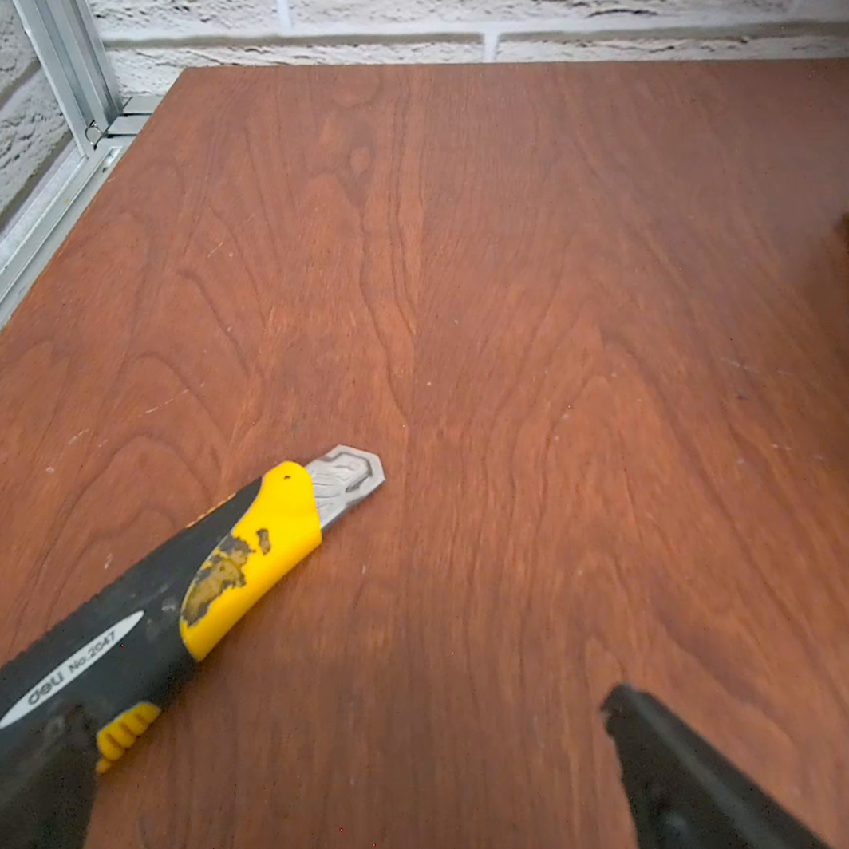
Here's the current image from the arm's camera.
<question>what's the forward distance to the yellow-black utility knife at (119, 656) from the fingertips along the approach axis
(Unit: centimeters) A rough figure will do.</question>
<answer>Still 3 cm.</answer>
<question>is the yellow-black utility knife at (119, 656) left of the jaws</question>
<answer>yep</answer>
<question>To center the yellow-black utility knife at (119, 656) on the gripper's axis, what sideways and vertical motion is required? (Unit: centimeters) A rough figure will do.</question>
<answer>Move 6 cm left and 3 cm down.</answer>
